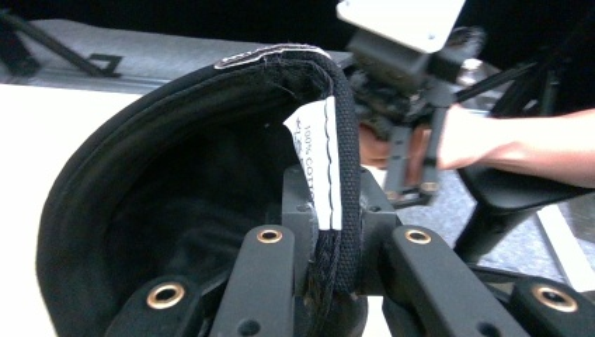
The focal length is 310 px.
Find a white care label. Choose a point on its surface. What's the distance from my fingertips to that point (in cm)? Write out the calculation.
Where the fingertips would meet: pixel (323, 188), depth ~ 11.4 cm
White care label: pixel (310, 124), depth ~ 9.3 cm
Forward = object depth - fingertip depth = 9.3 - 11.4 = -2.1 cm
Right of the fingertips ~ -0.6 cm
Down from the fingertips ~ -2.1 cm
Straight-line distance = sqrt(forward**2 + right**2 + down**2) = sqrt((-2.1)**2 + (-0.6)**2 + (-2.1)**2) = 3.0 cm
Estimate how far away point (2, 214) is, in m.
0.274
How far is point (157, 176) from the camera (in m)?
0.147
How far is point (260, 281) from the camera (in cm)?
6.1
